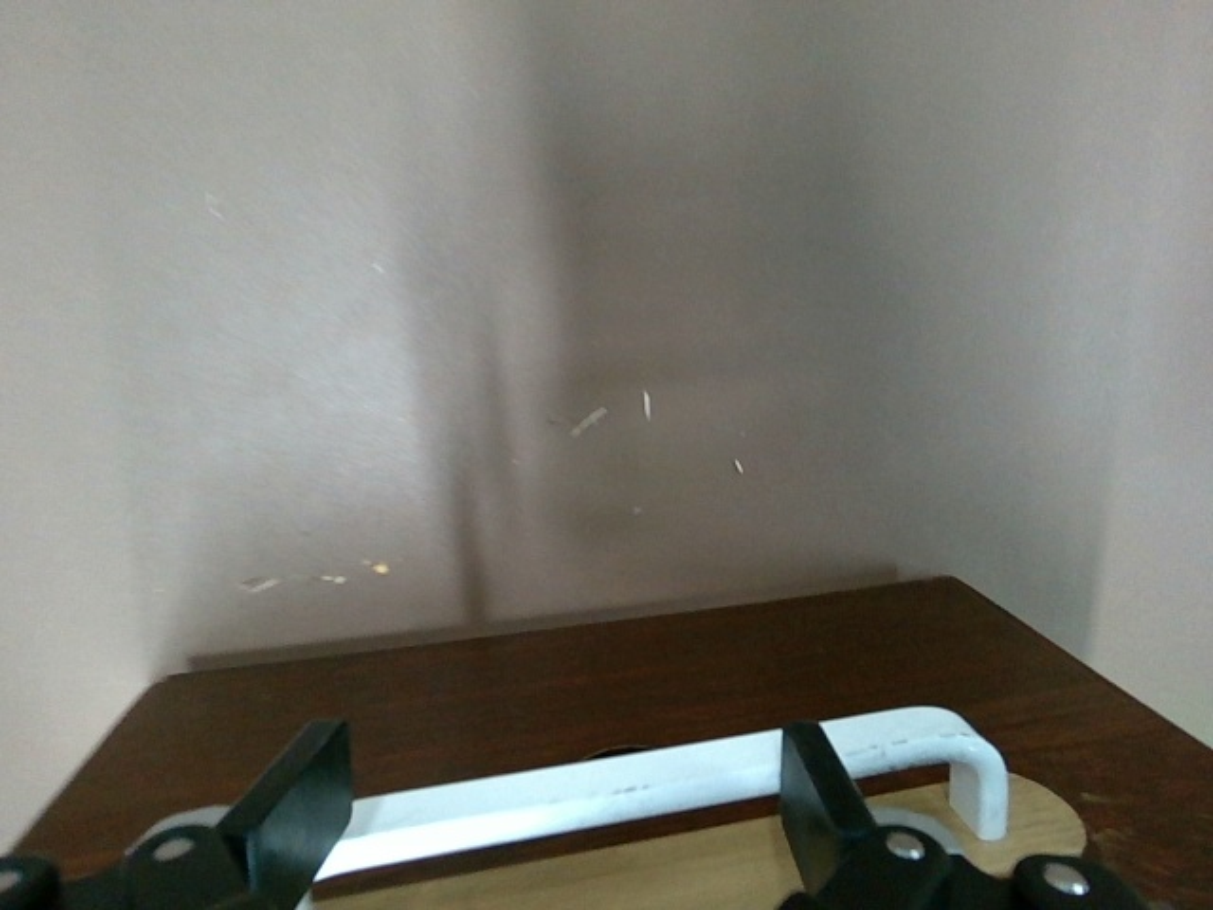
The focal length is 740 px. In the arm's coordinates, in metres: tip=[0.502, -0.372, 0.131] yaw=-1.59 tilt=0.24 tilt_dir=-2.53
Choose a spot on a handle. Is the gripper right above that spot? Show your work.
Handle: at (664, 778)
Going straight down, the gripper lands at: (536, 523)
Error right in the image ≈ 0.022 m
Error up in the image ≈ -0.012 m
Image right, in the arm's axes = (cos(yaw), sin(yaw)) = (cos(-1.59), sin(-1.59)) = (-0.019, -1.000)
Image up, in the arm's axes = (-sin(yaw), cos(yaw)) = (1.000, -0.019)
Move = error right × image right + error up × image up = 0.022 × (-0.019, -1.000) + (-0.012) × (1.000, -0.019) = (-0.012, -0.022) m
Goal = tip + move = (0.502, -0.372) + (-0.012, -0.022) = (0.490, -0.394) m
Distance to move = √((-0.012)² + (-0.022)²) = 0.025 m
Lined up (within 0.02 m)? 0.025 ≥ 0.02, so no
